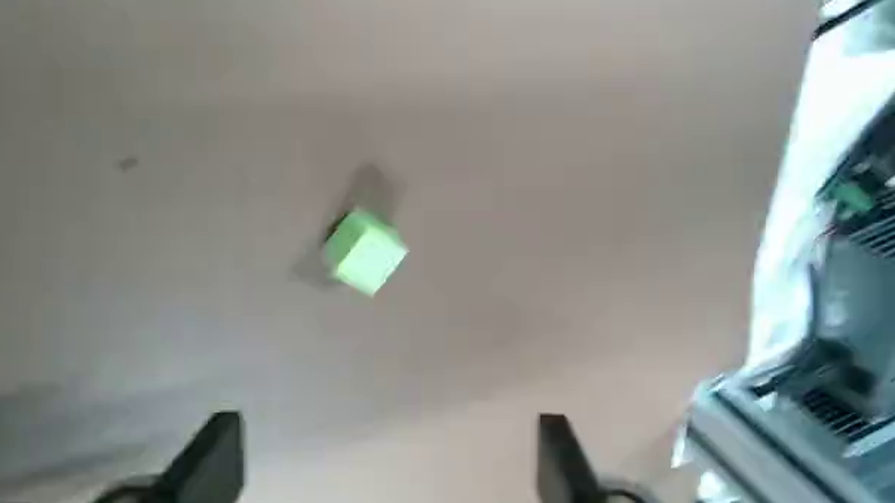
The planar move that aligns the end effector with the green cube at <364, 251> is 14 millimetres left and 41 millimetres up.
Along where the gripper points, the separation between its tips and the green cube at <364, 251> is 55 millimetres.
